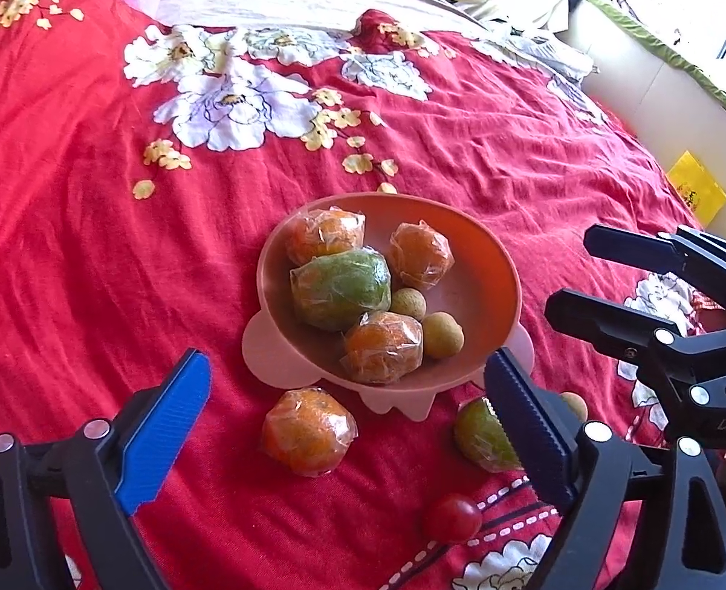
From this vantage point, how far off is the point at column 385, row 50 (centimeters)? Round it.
41 cm
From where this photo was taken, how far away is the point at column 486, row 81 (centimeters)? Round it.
43 cm
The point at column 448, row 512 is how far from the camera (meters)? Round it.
0.16 m
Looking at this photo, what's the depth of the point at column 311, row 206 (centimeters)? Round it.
23 cm
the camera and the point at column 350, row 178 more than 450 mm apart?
no
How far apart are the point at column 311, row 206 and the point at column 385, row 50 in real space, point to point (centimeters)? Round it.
32 cm
